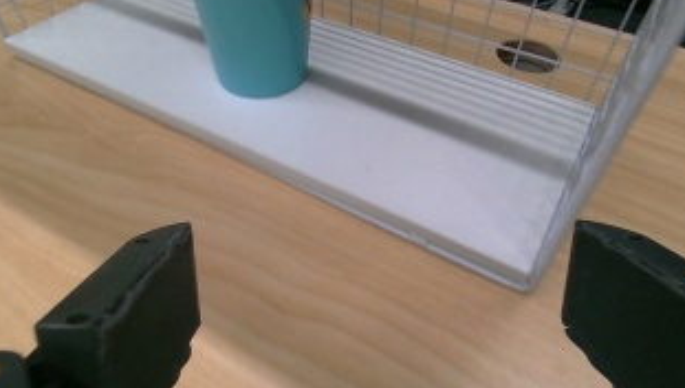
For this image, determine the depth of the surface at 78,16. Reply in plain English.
It's 390 millimetres away.
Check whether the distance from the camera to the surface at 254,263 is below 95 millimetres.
No.
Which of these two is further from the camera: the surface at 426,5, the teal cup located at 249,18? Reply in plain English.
That would be the surface at 426,5.
